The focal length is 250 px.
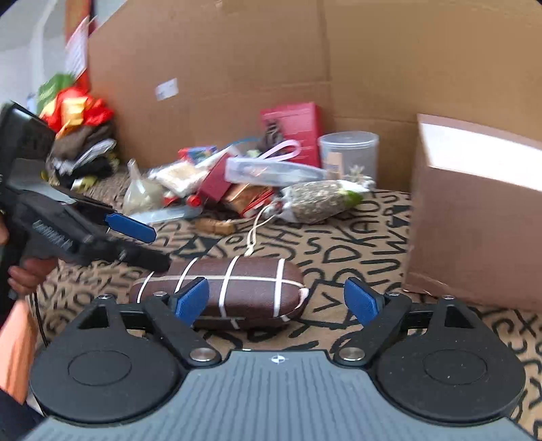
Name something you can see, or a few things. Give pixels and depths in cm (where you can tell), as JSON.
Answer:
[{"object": "cardboard wall", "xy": [220, 68], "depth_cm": 44.3}, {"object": "letter-patterned mat", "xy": [356, 244], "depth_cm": 27.4}, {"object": "clear lidded tub", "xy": [349, 149]}, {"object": "brown cardboard box", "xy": [474, 217], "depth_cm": 14.0}]

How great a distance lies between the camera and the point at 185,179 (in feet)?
1.276

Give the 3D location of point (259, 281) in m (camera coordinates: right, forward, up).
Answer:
(-0.014, 0.182, -0.045)

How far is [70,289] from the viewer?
9.42 inches

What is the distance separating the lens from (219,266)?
19.9cm

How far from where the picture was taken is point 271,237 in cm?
30.5

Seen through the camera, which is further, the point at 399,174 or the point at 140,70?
the point at 140,70

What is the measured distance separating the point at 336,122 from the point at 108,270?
42.2 cm

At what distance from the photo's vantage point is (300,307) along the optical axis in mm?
180

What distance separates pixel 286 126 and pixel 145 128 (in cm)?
46.7

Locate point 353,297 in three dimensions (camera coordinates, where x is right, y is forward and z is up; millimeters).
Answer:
(36, 116, -38)

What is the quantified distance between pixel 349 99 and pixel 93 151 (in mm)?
754

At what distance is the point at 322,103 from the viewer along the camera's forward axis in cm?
40.4

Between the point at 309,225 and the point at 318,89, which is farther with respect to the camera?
the point at 318,89

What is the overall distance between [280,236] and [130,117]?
2.125 ft

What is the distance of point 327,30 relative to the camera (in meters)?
0.329

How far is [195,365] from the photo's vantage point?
0.050m

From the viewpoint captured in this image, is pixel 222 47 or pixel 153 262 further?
pixel 222 47
